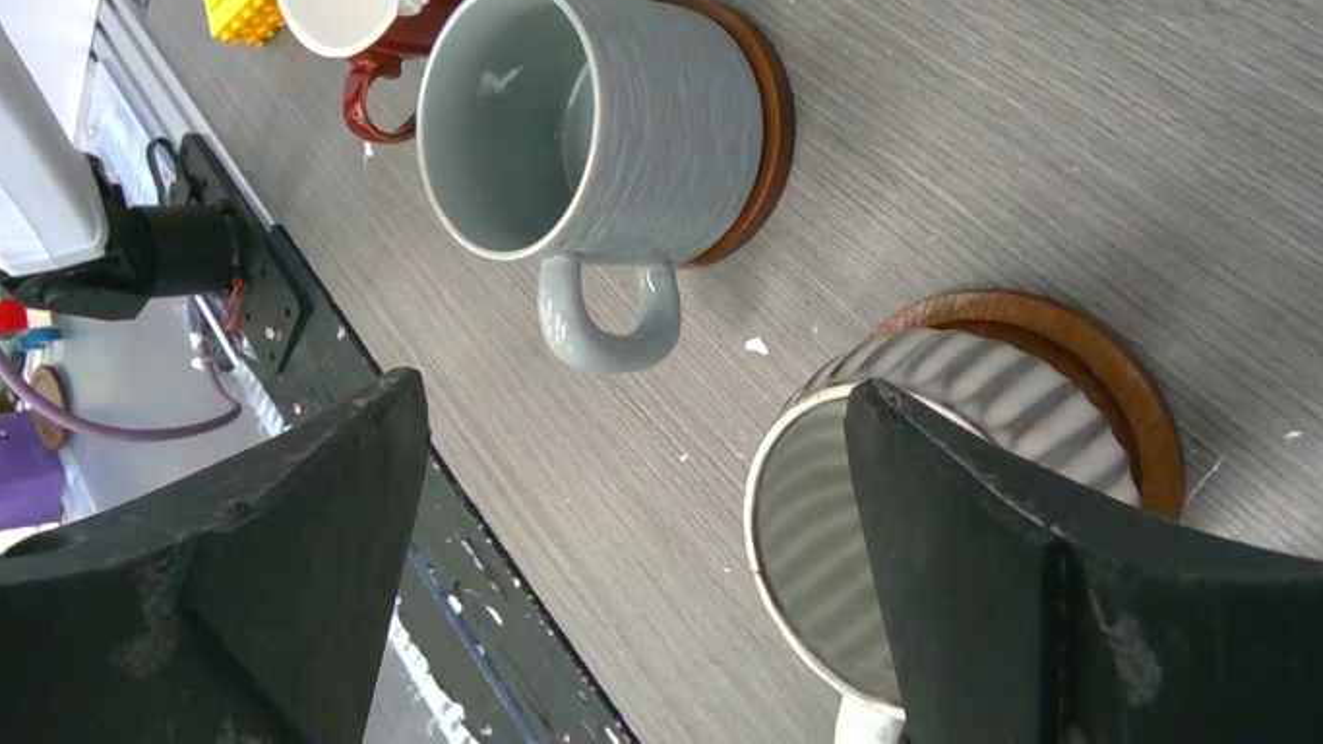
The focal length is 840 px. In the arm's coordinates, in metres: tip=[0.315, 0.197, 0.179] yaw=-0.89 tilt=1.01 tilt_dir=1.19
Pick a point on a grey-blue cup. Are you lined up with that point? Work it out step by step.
Grey-blue cup: at (568, 99)
Going straight down, the gripper lands at: (885, 338)
Offset right in the image ≈ -0.153 m
Offset up in the image ≈ 0.089 m
Image right, in the arm's axes = (cos(yaw), sin(yaw)) = (cos(-0.89), sin(-0.89)) = (0.629, -0.777)
Image up, in the arm's axes = (-sin(yaw), cos(yaw)) = (0.777, 0.629)
Move = offset right · image right + offset up · image up = -0.153 · (0.629, -0.777) + 0.089 · (0.777, 0.629) = (-0.027, 0.175) m
New position = tip + move = (0.315, 0.197) + (-0.027, 0.175) = (0.288, 0.372) m
Distance to move = √((-0.027)² + 0.175²) = 0.177 m
Lined up (within 0.02 m)? 0.177 ≥ 0.02, so no
